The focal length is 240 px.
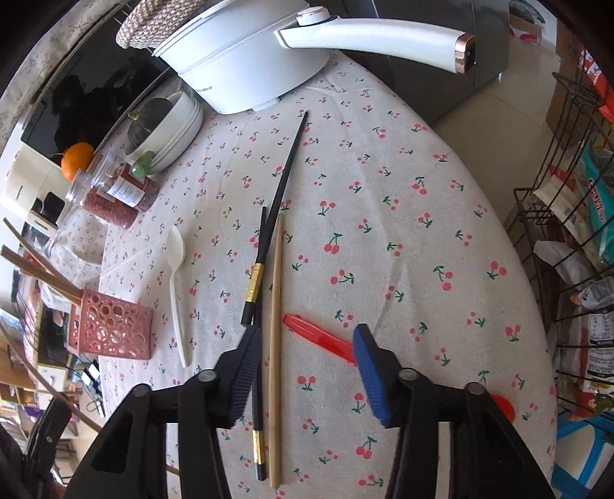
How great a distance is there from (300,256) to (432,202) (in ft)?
0.37

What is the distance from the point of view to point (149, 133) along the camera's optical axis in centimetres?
27.2

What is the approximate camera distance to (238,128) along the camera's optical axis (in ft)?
0.94

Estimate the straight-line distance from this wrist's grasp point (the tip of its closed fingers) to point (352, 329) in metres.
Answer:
0.04

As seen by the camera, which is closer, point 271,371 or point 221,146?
point 271,371

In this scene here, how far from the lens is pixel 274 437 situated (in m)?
0.15

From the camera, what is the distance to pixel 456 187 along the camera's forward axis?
6.04 inches

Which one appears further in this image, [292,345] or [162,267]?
[162,267]

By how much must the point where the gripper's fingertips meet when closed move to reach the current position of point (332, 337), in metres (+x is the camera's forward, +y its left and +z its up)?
(0.029, -0.015, -0.010)

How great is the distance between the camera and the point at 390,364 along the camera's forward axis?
0.279ft

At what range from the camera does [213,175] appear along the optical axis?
0.886ft

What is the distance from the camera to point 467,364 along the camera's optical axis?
0.384ft

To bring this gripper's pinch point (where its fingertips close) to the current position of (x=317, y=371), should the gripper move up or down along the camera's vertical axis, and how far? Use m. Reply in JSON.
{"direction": "down", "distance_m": 0.035}

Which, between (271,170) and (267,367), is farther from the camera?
(271,170)

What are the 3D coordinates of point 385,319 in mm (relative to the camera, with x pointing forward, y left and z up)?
(151, -51, -33)

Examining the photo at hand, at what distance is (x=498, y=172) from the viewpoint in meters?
0.42

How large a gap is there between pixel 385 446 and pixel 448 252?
0.459 ft

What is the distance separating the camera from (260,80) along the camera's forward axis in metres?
0.23

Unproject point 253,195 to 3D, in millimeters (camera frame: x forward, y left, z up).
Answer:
(232, 58, 77)

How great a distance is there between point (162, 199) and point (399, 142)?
33.8 cm

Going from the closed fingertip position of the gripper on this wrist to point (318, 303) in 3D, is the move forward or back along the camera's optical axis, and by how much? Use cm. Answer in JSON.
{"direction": "forward", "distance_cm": 4.3}

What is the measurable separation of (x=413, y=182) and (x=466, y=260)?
0.08m

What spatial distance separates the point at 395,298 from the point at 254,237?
135mm

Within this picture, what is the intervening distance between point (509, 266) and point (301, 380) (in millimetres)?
172

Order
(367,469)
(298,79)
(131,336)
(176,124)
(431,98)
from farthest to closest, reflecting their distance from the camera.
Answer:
(431,98) > (176,124) > (298,79) > (131,336) > (367,469)

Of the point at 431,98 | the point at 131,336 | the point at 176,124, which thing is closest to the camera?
the point at 131,336

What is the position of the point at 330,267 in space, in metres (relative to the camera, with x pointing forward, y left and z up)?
(0.177, -0.016, 0.002)
